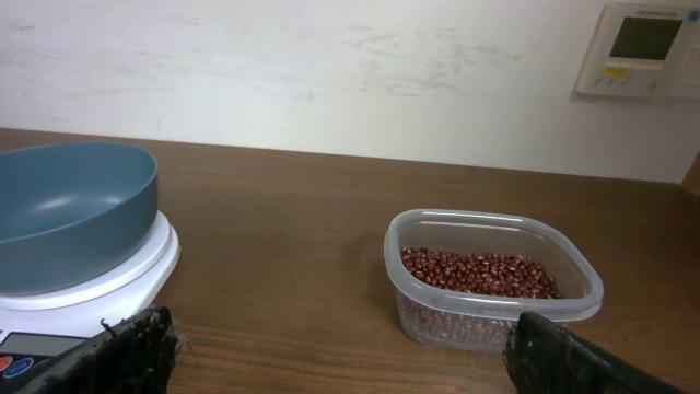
The left/right displacement of the scale at [49, 321] relative to the tool tip is 8.8 inches left.
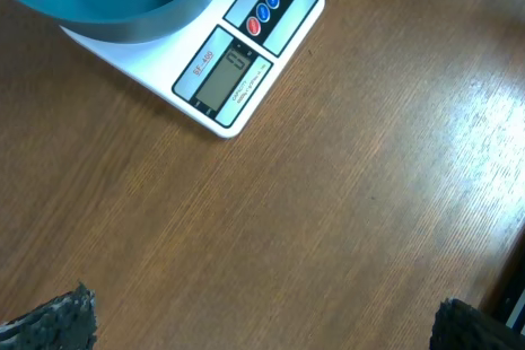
The left/right displacement of the white scale at [210, 67] relative to the tool tip is 1.9 inches left.
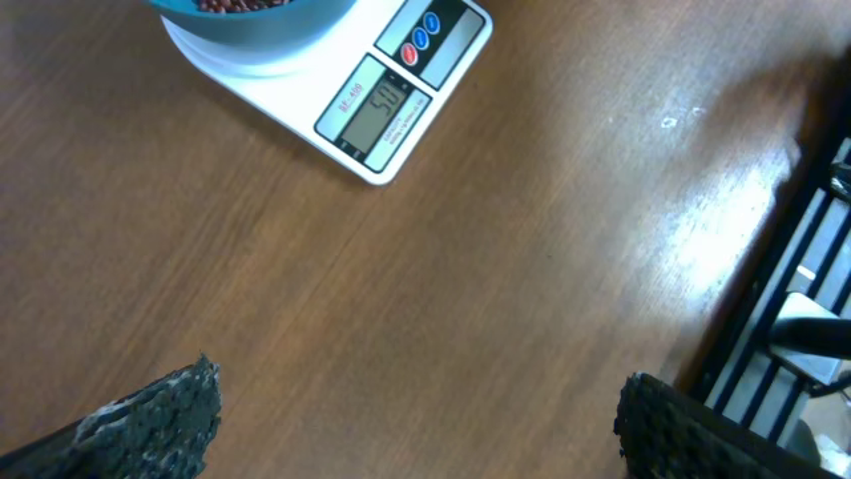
The left/right displacement of the white scale at [355, 87] relative to the tool tip is 1.9 inches left.
